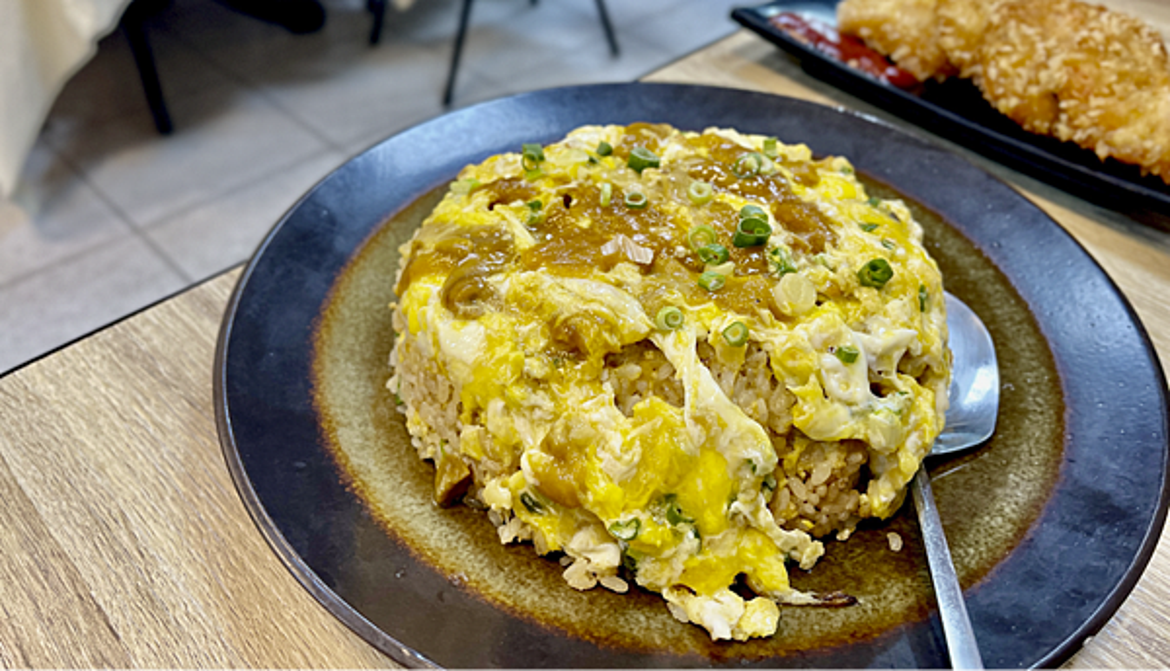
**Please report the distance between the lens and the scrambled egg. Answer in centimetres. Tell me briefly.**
Around 30.9 centimeters.

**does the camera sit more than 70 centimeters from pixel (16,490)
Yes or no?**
No

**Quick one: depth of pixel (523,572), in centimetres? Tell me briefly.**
Close to 30.1 centimeters.

